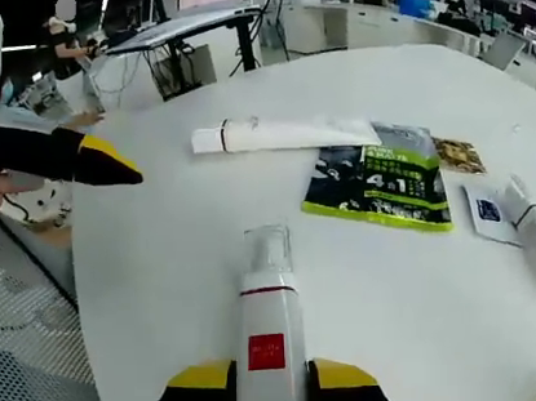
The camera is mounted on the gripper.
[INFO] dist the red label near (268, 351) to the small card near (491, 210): 21.8 cm
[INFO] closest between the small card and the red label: The red label
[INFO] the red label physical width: 1.5 cm
